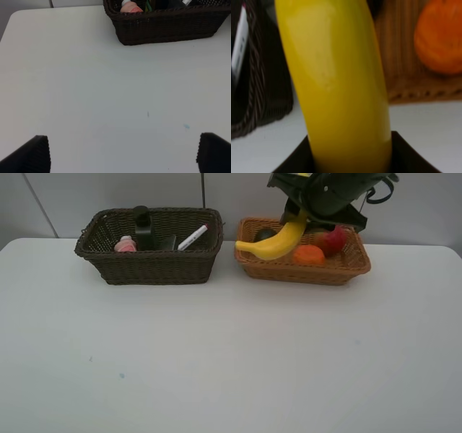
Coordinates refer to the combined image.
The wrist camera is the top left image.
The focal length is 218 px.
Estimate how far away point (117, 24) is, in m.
0.45
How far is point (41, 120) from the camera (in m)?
0.40
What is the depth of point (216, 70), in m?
0.47
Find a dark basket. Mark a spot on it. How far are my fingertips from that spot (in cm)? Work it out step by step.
Where the fingertips would meet: at (123, 140), depth ~ 12.4 cm
Dark basket: at (165, 25), depth ~ 46.2 cm
Forward = object depth - fingertip depth = 46.2 - 12.4 = 33.8 cm
Right of the fingertips ~ 9.8 cm
Down from the fingertips ~ -16.1 cm
Straight-line distance = sqrt(forward**2 + right**2 + down**2) = sqrt(33.8**2 + 9.8**2 + (-16.1)**2) = 38.7 cm
